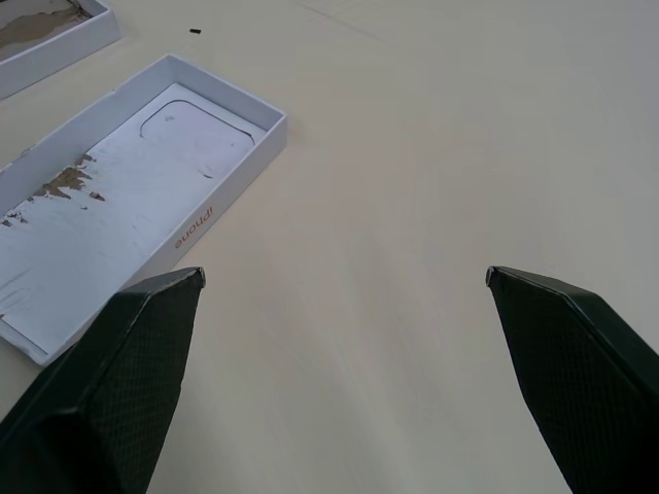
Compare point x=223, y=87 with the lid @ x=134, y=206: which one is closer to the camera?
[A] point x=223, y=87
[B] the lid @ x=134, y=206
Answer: [B]
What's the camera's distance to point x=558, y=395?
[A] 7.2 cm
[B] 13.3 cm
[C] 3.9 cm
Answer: [A]
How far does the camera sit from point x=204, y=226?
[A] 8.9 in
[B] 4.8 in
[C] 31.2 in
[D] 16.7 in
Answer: [A]
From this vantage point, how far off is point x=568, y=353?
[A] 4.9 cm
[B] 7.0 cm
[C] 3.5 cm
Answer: [B]
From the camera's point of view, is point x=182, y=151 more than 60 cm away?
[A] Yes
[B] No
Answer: [B]
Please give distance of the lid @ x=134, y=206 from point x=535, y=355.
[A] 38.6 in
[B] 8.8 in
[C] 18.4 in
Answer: [B]
